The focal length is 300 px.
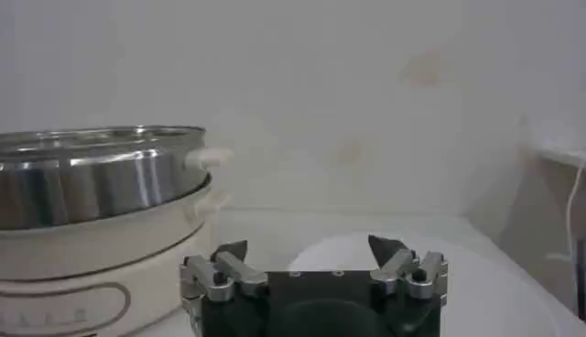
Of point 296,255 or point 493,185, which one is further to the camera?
point 493,185

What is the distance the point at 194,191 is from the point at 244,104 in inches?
13.69

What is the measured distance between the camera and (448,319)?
0.353 metres

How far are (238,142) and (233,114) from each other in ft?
0.215

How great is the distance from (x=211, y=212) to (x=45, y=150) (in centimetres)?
17.8

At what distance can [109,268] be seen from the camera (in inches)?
12.35

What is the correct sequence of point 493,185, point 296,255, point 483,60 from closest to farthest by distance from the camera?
1. point 296,255
2. point 483,60
3. point 493,185

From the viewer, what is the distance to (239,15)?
0.631 m

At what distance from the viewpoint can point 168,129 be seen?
50.7 cm

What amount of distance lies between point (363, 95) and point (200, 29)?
38.2 centimetres

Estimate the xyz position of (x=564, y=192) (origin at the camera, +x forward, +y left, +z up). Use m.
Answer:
(0.646, -0.590, -0.043)

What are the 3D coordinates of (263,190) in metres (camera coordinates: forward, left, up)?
(0.718, 0.076, -0.043)

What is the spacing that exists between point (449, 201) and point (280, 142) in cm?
40.9

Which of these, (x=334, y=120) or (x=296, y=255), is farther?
(x=334, y=120)

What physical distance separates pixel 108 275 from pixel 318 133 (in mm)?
480

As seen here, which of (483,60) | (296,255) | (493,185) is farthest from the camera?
(493,185)

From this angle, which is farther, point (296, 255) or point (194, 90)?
point (194, 90)

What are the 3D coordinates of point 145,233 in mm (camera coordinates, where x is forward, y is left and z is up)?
(327, 165, -67)

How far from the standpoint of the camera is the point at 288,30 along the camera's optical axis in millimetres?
629

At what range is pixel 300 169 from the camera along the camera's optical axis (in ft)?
2.287

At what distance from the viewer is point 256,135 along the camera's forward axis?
68.8 centimetres

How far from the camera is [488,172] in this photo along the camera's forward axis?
65.7 cm

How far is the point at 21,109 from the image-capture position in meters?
0.738
